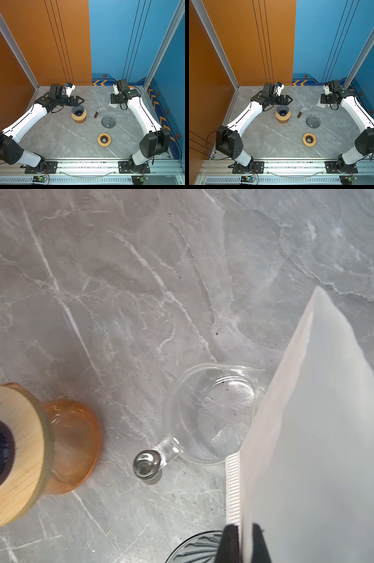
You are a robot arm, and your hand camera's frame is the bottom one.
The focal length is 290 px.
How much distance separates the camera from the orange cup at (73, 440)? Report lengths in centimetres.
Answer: It's roughly 37 cm from the lens.
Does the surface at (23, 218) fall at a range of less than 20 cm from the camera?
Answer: no
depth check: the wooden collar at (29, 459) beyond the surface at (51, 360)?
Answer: no
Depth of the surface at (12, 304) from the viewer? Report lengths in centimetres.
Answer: 47 cm or so.
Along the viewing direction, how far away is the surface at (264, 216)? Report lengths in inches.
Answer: The camera is 14 in from the surface at (264, 216).
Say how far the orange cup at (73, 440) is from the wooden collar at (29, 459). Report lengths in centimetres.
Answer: They're about 9 cm apart.
